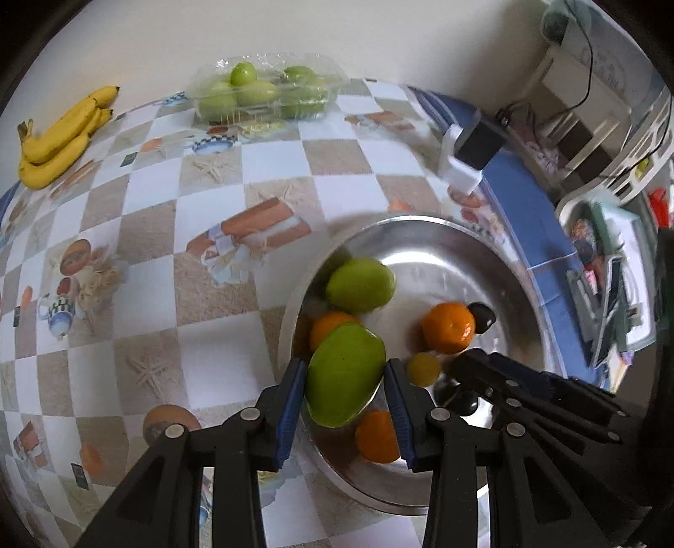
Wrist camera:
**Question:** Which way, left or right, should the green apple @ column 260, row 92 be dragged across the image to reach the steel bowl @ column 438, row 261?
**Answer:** Right

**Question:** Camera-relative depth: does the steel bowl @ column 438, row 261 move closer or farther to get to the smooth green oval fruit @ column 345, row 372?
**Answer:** Closer

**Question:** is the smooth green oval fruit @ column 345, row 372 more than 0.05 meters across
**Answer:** No

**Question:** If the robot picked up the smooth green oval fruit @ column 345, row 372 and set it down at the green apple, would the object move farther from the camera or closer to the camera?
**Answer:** Farther

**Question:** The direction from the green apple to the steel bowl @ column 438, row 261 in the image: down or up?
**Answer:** Down

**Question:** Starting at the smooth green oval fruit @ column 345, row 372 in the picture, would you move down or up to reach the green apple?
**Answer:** Up

